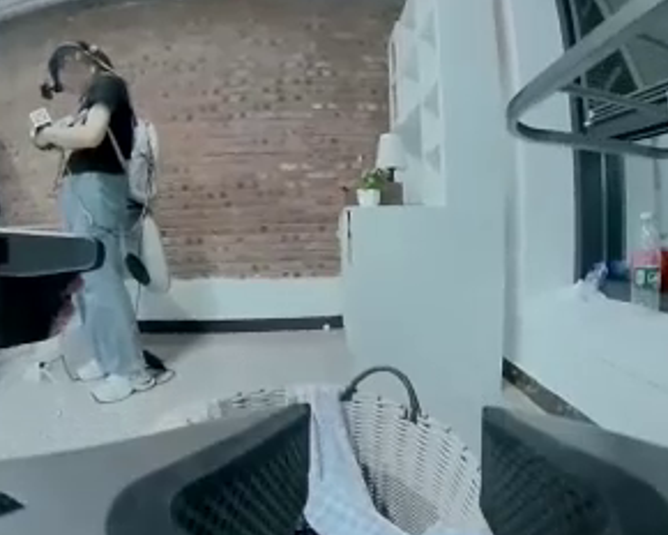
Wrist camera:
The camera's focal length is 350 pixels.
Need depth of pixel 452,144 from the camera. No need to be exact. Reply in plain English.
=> About 1.2 m from the camera.
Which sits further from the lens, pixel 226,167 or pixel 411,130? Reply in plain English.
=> It's pixel 226,167.
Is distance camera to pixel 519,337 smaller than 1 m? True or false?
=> False
